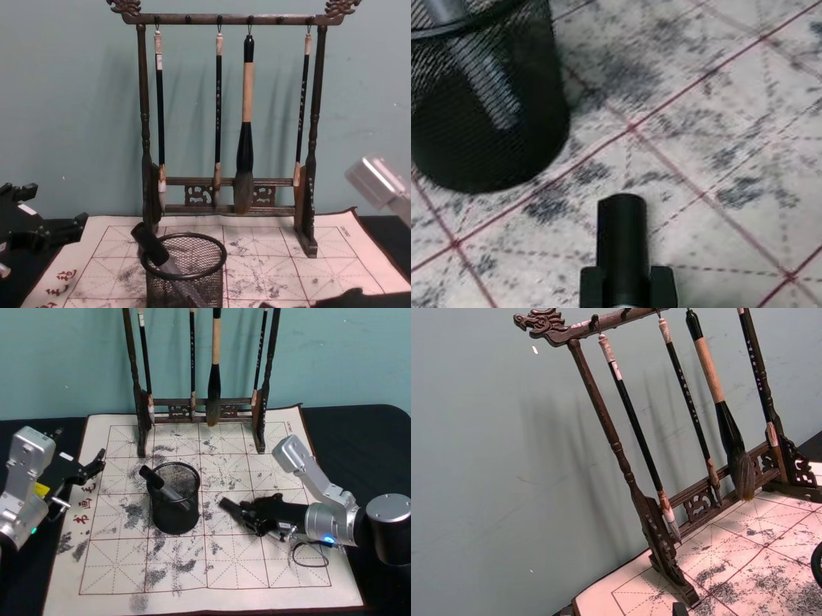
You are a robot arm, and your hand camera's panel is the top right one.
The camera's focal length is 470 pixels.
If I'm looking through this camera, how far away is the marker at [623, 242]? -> It's 0.171 m away.
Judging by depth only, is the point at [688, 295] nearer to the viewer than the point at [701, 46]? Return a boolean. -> true
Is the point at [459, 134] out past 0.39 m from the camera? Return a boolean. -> false
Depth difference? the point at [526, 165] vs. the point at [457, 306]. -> About 0.029 m.
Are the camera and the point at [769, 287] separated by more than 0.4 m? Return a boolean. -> false
